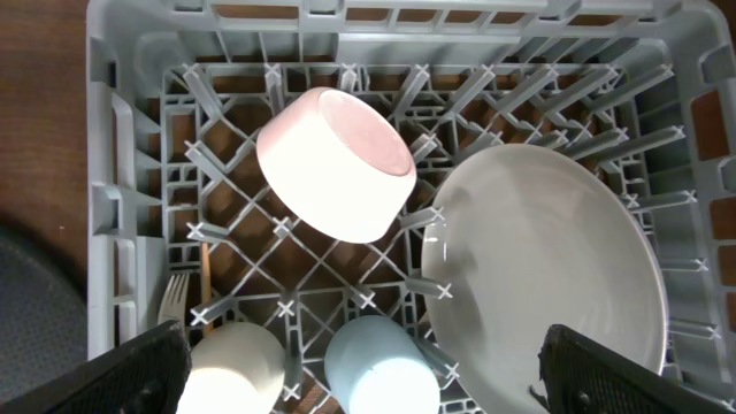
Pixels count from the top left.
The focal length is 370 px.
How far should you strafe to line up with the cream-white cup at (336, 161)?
Left 1.8 centimetres.
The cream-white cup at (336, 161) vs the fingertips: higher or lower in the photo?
Higher.
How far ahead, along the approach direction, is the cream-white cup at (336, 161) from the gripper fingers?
About 14.8 centimetres.
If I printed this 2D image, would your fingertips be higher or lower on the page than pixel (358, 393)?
Higher.
